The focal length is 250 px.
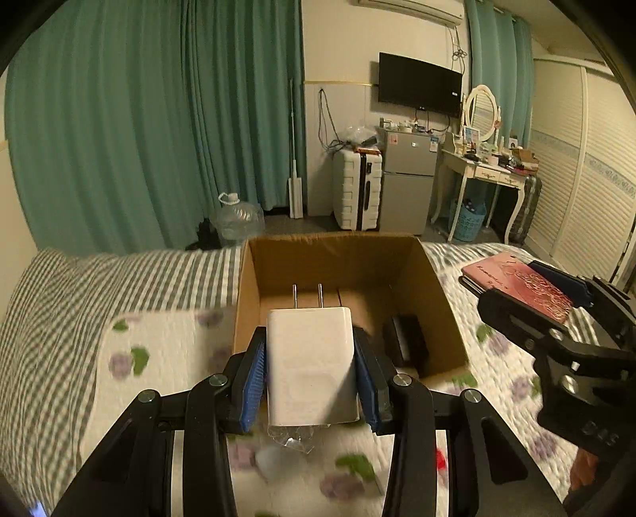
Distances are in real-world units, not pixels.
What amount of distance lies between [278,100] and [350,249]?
1.84 m

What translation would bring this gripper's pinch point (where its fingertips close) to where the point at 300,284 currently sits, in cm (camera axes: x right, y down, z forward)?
(-1.1, -1.8, 21.0)

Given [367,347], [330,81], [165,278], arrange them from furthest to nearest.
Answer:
[330,81] → [165,278] → [367,347]

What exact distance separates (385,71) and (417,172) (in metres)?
0.83

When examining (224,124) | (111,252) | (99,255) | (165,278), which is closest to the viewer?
(165,278)

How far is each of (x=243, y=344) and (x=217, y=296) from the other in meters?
0.17

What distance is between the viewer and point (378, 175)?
1.49 m

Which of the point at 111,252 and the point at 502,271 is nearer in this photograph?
the point at 502,271

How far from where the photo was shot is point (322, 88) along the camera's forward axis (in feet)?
4.83

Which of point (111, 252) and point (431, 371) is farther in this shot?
point (111, 252)

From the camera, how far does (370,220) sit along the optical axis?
1.70 meters

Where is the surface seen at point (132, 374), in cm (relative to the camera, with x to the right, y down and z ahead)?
(-23.9, 14.0, 24.7)

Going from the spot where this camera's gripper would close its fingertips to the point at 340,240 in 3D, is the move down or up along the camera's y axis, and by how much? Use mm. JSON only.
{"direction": "up", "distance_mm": 72}

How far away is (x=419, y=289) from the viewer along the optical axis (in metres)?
0.29

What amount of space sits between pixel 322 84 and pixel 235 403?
2.01 meters

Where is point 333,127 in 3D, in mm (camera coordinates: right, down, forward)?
(191, -1114, 1654)

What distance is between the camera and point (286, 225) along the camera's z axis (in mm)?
2029

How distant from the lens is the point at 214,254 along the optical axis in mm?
445

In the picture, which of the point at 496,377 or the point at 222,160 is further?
the point at 222,160

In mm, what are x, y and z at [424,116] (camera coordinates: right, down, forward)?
(935, -1250, 1516)

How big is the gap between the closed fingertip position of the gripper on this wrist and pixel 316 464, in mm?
193

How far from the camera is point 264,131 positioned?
169.7 cm

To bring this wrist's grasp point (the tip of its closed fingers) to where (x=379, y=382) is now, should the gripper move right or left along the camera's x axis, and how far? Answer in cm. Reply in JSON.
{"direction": "right", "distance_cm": 2.5}

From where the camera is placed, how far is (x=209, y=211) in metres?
2.02

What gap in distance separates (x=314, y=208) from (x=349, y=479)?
2.07 m

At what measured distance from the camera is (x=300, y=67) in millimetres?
1366

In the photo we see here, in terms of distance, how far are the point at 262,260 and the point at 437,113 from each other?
206.4 centimetres
